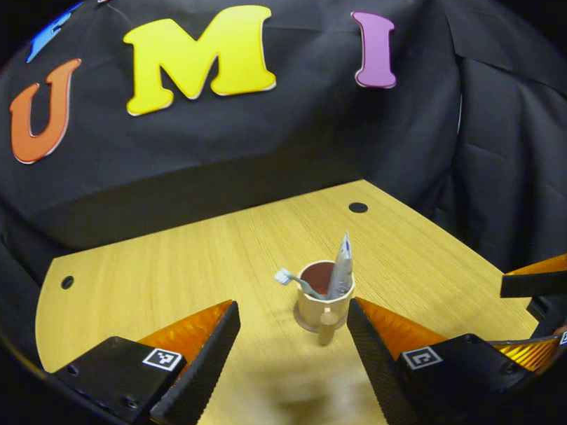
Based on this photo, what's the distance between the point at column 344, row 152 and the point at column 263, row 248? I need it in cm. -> They're about 45.8 centimeters apart.
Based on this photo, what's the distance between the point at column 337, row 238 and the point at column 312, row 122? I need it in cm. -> They're about 39.5 centimeters apart.
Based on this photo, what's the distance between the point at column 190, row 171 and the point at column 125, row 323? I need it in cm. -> They're about 47.4 centimeters apart.
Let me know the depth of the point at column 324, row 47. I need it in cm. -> 49.1 centimeters.
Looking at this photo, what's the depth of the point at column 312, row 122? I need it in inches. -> The camera is 24.7 inches from the point at column 312, row 122.
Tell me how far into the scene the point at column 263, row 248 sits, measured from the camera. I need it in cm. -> That's 55.6 centimeters.
